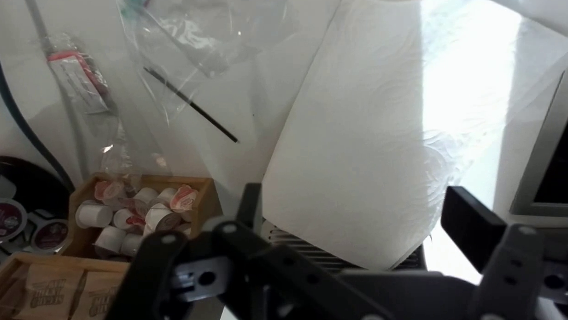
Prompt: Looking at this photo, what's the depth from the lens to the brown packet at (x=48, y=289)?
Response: Close to 33.1 centimeters.

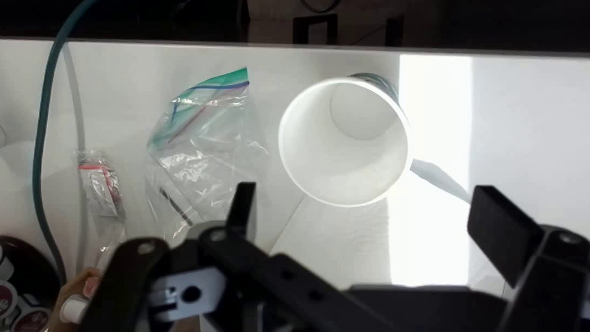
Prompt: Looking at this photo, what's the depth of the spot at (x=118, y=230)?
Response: Close to 50.3 centimeters.

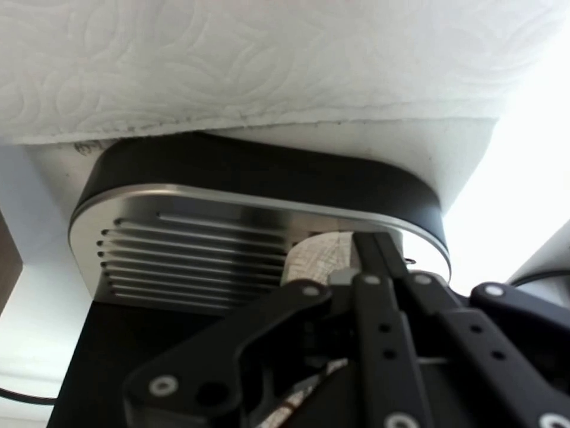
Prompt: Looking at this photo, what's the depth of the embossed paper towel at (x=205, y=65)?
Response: Close to 17.2 centimeters.

